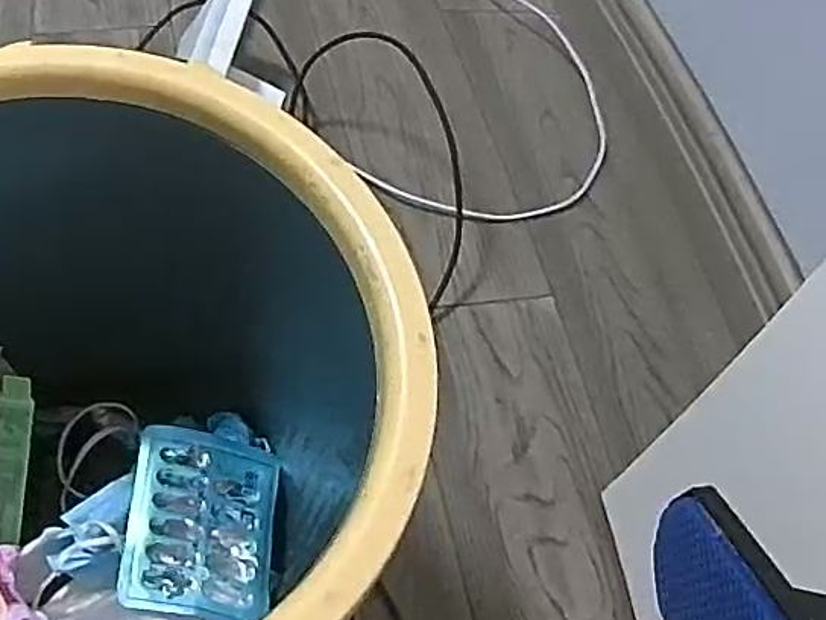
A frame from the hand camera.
> How wide is the blue blister pack near (x=202, y=493) from the gripper's point of view? (Unit: m) Digits only.
0.067
> The blue blister pack near (x=202, y=493) — depth? (Unit: m) Digits only.
0.418
> How far does the trash bin near (x=119, y=219) sit from the blue blister pack near (x=202, y=493)? (Unit: m) Digits only.
0.131
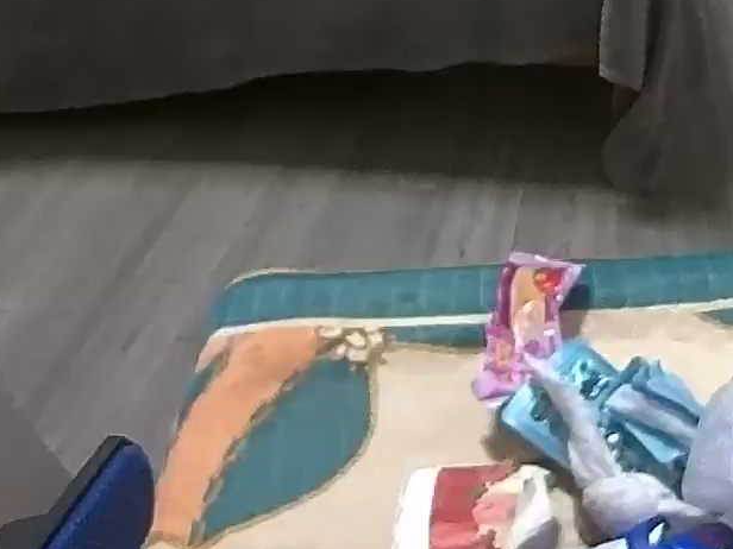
> How wide is the pink wrapper near (x=524, y=327) from the gripper's point of view? (Unit: m) Digits only.
0.043
> The red-and-white packet near (x=471, y=525) — depth? (Unit: m) Digits only.
0.323
> How far does the pink wrapper near (x=524, y=327) sit from the red-and-white packet near (x=471, y=525)? (Unit: m) Digits only.
0.139
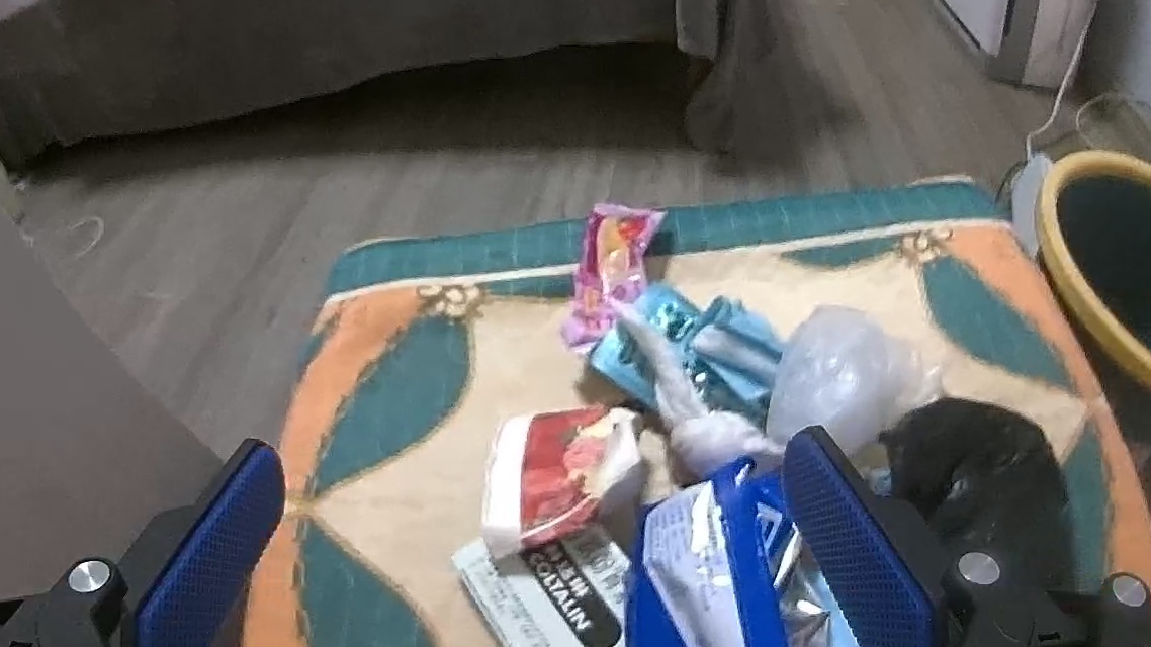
> The pink wrapper near (x=611, y=272) — depth? (Unit: m) Digits only.
0.379
